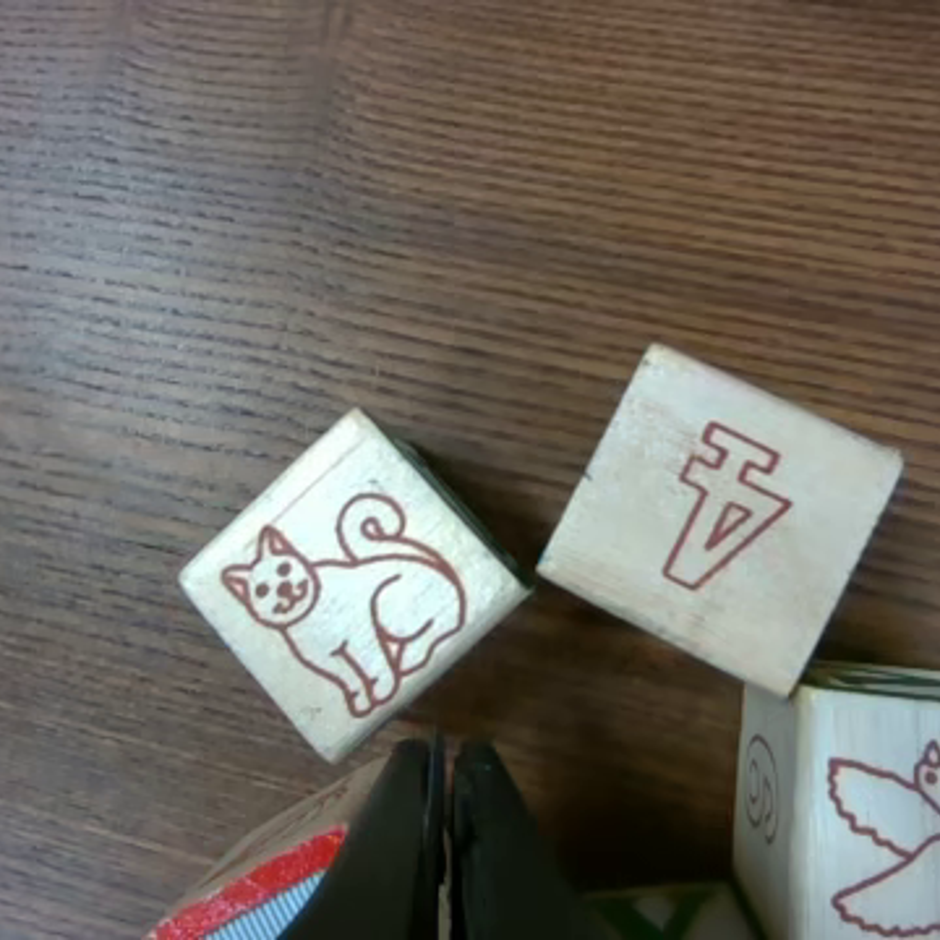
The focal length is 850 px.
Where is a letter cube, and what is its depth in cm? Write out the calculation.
Position in the image: (721, 518)
Opposite edges: (593, 451), (847, 580)
Apparent size = √((847 - 593)² + (580 - 451)²) = 285 px
Real size ≈ 3.0 cm
Distance = focal length × real size / apparent size = 850 × 3.0 / 285 = 8.9 cm
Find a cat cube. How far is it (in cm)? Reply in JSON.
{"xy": [356, 599], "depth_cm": 9.7}
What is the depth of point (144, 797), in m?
0.13
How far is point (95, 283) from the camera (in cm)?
13.8
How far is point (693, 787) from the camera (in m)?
0.12
